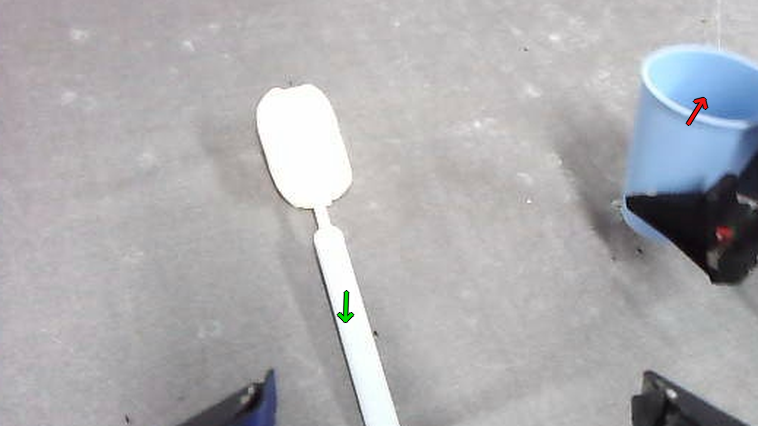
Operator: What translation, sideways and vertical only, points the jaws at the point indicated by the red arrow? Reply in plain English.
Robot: 155 mm right and 21 mm up.
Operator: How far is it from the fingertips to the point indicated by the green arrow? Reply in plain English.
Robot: Estimated at 279 mm.
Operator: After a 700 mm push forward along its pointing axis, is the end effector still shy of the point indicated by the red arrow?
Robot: no
